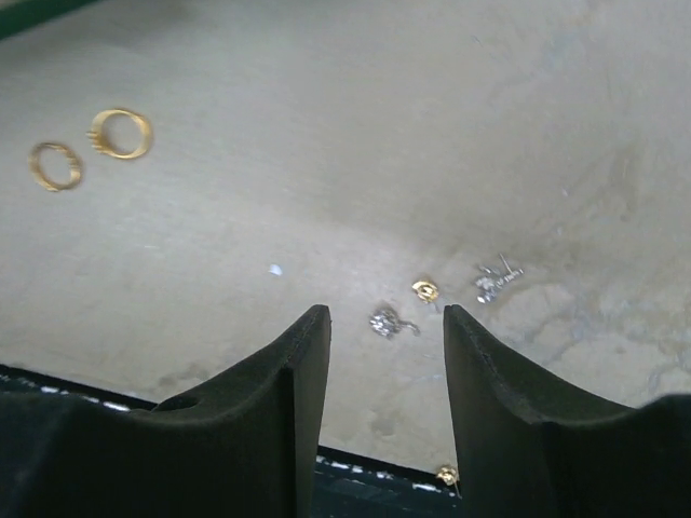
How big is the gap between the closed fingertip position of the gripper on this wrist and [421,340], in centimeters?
10.1

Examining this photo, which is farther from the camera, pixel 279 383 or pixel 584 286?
pixel 584 286

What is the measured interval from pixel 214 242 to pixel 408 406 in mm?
135

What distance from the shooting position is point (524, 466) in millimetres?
58

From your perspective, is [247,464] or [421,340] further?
[421,340]

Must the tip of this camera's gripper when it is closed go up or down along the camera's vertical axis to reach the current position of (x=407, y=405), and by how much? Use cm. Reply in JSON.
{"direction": "down", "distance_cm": 6.3}

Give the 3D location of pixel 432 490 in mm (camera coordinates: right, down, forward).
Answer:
(52, 138, 271)

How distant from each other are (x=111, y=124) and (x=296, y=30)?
93 mm

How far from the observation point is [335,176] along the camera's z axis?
0.22 meters

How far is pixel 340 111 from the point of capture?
0.21 metres

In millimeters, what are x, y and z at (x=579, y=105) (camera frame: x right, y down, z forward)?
(104, -69, 200)

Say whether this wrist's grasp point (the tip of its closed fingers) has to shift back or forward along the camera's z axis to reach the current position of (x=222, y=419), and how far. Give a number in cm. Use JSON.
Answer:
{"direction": "back", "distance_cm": 8.7}

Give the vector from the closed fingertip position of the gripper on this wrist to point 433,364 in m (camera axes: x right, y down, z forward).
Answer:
(0.034, 0.039, 0.098)

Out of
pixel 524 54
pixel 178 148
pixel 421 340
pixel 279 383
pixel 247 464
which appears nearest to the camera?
pixel 247 464

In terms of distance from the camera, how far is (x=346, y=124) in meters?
0.21

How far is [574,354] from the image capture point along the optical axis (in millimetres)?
239

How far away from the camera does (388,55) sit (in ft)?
0.66

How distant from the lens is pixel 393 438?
0.26 metres

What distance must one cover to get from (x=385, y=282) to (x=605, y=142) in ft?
0.40

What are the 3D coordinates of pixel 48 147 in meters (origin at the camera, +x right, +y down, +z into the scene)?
(-0.135, -0.051, 0.226)

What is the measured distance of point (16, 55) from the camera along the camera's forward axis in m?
0.21

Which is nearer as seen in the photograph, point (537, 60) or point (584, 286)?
point (537, 60)

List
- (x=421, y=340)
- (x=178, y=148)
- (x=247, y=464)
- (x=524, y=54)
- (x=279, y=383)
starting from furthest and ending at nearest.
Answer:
(x=421, y=340) → (x=178, y=148) → (x=524, y=54) → (x=279, y=383) → (x=247, y=464)

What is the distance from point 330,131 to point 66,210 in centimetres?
13.2

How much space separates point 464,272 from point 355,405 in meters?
0.10

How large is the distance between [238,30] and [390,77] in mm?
67

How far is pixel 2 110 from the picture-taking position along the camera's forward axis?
223 millimetres
